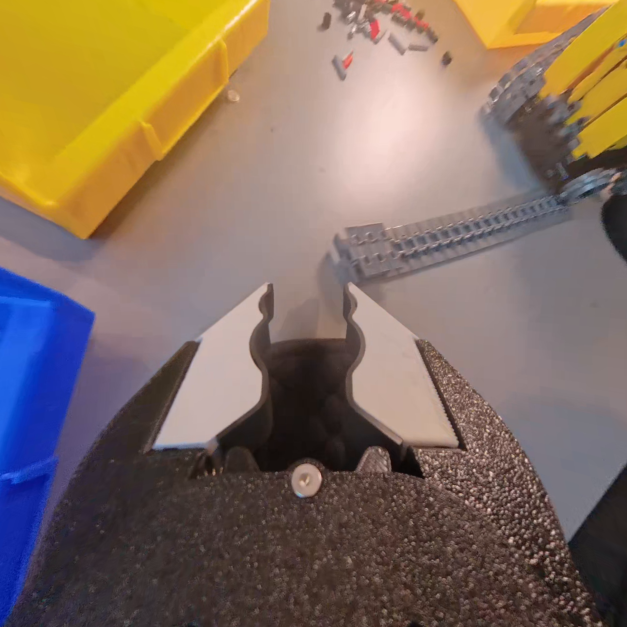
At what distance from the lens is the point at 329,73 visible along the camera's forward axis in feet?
0.797

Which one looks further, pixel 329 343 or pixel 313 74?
pixel 313 74

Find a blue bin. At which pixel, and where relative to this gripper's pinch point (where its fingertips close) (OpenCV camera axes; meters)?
(30, 373), offset (-0.103, 0.036, -0.057)

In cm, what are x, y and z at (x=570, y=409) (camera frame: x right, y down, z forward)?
(20.4, 7.6, 20.9)

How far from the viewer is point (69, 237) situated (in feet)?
0.514

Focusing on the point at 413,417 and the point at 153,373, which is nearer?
the point at 413,417

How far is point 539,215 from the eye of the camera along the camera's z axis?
0.260m

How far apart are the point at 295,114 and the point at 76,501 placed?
267 millimetres

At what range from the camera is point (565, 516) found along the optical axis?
0.184 m

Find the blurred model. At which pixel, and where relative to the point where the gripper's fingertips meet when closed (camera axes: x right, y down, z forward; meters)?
[576,85], offset (0.220, -0.177, 0.067)

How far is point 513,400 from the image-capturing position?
0.199 metres

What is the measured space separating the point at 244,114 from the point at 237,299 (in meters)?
0.154

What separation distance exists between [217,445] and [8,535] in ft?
0.328

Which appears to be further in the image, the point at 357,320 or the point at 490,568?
the point at 357,320

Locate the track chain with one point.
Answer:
(441, 237)

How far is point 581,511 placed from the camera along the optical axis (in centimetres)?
18.7

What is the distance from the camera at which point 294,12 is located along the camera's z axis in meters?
0.252

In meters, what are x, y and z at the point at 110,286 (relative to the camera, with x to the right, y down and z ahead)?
(-0.120, -0.016, 0.155)

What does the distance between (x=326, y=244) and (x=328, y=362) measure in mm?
91

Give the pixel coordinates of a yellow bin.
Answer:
(102, 102)

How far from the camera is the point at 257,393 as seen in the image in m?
0.075
